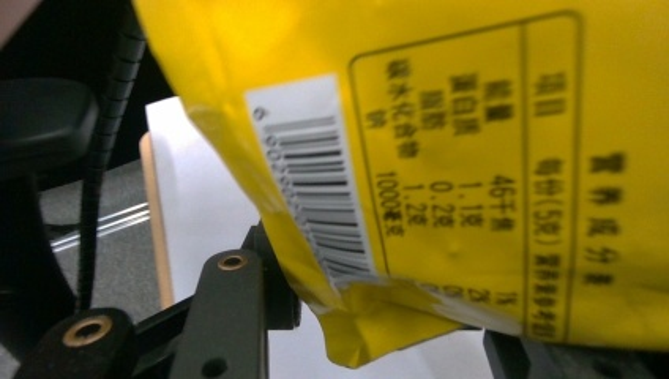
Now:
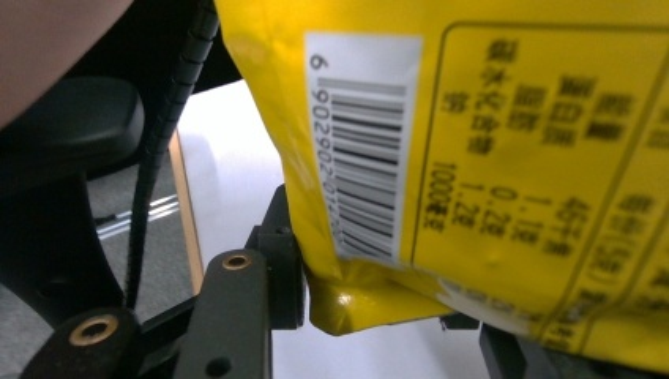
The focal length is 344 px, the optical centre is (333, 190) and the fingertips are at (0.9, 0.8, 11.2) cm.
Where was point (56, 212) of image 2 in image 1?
[2, 215]
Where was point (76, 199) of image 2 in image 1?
[25, 200]
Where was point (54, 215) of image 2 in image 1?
[0, 219]
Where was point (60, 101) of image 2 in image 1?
[7, 100]
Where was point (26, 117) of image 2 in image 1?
out of view
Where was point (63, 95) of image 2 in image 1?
[13, 96]
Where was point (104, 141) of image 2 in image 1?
[55, 140]
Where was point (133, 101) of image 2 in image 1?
[86, 102]
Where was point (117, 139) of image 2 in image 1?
[67, 139]
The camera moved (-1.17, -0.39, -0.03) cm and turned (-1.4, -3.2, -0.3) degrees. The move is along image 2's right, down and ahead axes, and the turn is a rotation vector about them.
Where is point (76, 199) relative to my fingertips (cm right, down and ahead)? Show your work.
Same point in image 1: (25, 200)
Lens distortion: small
Without the rotation = (25, 200) rotated by (1.4, 3.2, 0.3) degrees = (58, 190)
Disparity in x = 58 − 76 = -18 px
Pixels from centre = 58 − 333 = -275 px
Depth = (focal length × move right − pixels from centre × move ahead) ÷ disparity = (344 × (-1.17) − (-275) × (-0.03)) ÷ (-18) = (-402.48 − 8.25) ÷ (-18) = -410.73 ÷ (-18) = 22.8 cm
Right of the camera ≈ -17.2 cm
Down from the camera ≈ 0.6 cm
Offset = (right, down, depth) − fingertips = (-17.2, 0.6, 22.8) − (0.9, 0.8, 11.2) = (-18.1, -0.2, 11.6) cm
Would closing now pinch that exact spot? no
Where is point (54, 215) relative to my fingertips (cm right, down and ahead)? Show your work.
Same point in image 1: (0, 219)
Lens distortion: small
Without the rotation = (0, 219) rotated by (1.4, 3.2, 0.3) degrees = (36, 208)
Disparity in x = 36 − 54 = -18 px
Pixels from centre = 36 − 333 = -297 px
Depth = (focal length × move right − pixels from centre × move ahead) ÷ disparity = (344 × (-1.17) − (-297) × (-0.03)) ÷ (-18) = (-402.48 − 8.91) ÷ (-18) = -411.39 ÷ (-18) = 22.9 cm
Right of the camera ≈ -18.8 cm
Down from the camera ≈ 1.7 cm
Offset = (right, down, depth) − fingertips = (-18.8, 1.7, 22.9) − (0.9, 0.8, 11.2) = (-19.7, 0.9, 11.7) cm
Would closing now pinch that exact spot? no
